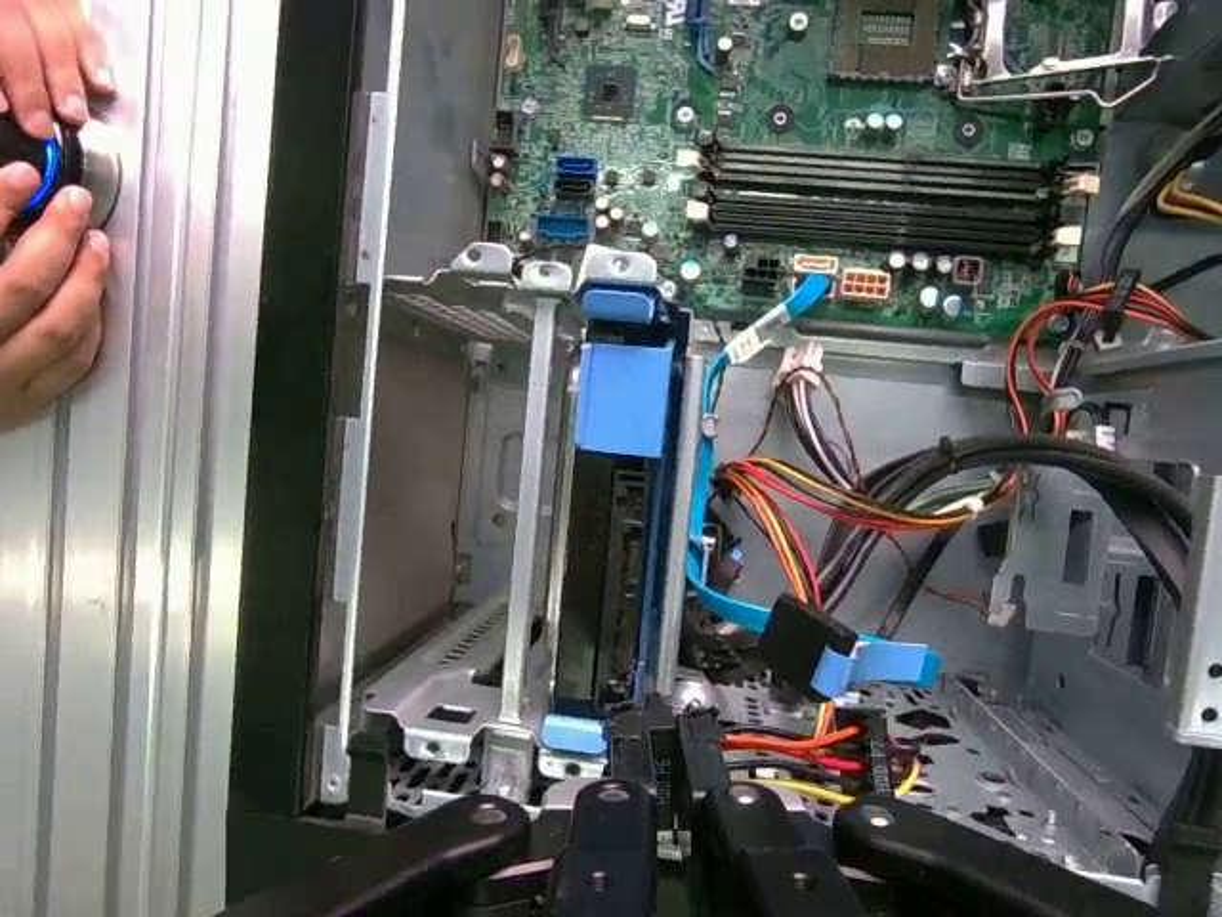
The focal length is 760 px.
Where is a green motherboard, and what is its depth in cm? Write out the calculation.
Position in the image: (718, 113)
Edge pixels: (496, 139), (1064, 172)
Apparent size = sqrt((1064 - 496)**2 + (172 - 139)**2) = 569 px
Actual size ~ 22.9 cm
Distance = focal length * actual size / apparent size = 760 * 22.9 / 569 = 30.6 cm
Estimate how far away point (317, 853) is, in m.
0.181
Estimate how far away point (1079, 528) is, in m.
0.270
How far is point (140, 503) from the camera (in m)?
0.374
